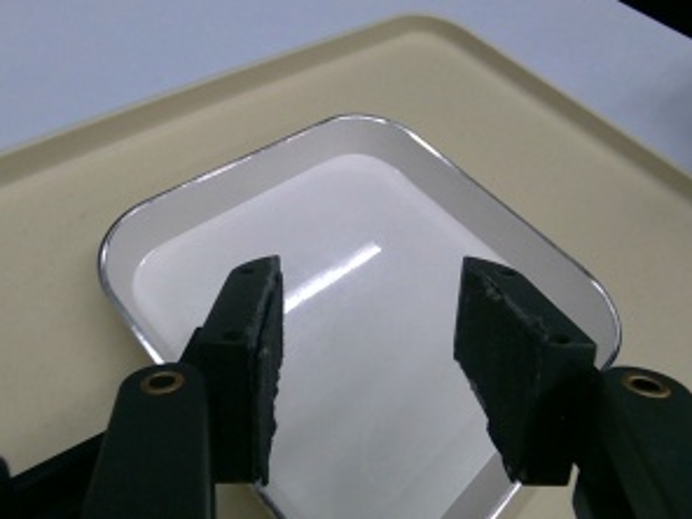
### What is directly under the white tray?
A larger beige tray

### How far from the camera would you say the spot at (5, 171) is? (in centimetres) Leave out the unit.
19.8

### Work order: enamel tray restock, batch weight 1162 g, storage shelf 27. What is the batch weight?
The batch weight is 1162 g.

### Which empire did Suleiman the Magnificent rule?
The Ottoman Empire

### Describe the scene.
An empty white tray with a shiny metallic-looking rim sits on a larger beige tray. The beige tray rests on a pale bluish surface. Two dark gripper fingers reach in from the bottom of the view.

### Guess how far the spot at (662, 377) is from the lens. (in centimetres) Leave out the unit.
7.2

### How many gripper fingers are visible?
Two

### Need to know if the spot at (611, 197) is further from the camera than the white dish located at (347, 206). Answer yes or no.
yes

